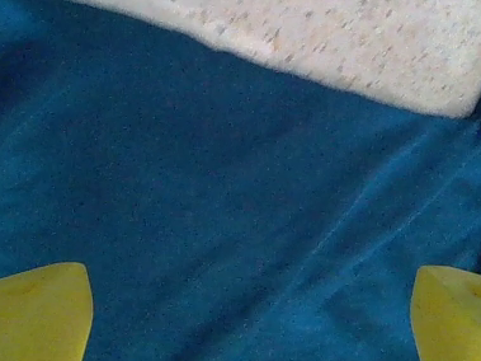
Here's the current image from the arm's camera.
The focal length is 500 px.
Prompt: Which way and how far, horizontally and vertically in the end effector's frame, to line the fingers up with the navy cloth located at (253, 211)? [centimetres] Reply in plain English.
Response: In the gripper's own frame, pointing the fingers straight at the navy cloth located at (253, 211) calls for a shift of 0.1 cm right and 7.2 cm down.

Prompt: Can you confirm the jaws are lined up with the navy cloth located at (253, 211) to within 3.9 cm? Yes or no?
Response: no

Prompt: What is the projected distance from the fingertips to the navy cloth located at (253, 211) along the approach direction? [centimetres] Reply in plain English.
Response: Along the tool axis, the navy cloth located at (253, 211) sits beyond the tool tip by 11.3 cm.

